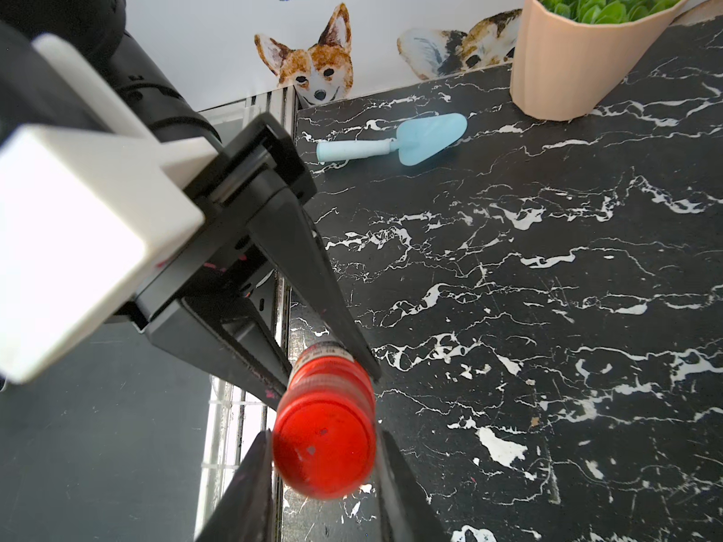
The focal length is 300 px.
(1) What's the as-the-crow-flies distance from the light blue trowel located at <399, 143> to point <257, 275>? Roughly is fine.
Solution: 0.34 m
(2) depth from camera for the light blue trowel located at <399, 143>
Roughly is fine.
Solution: 0.43 m
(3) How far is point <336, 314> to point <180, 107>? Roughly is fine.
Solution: 0.11 m
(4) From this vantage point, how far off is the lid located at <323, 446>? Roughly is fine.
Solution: 0.09 m
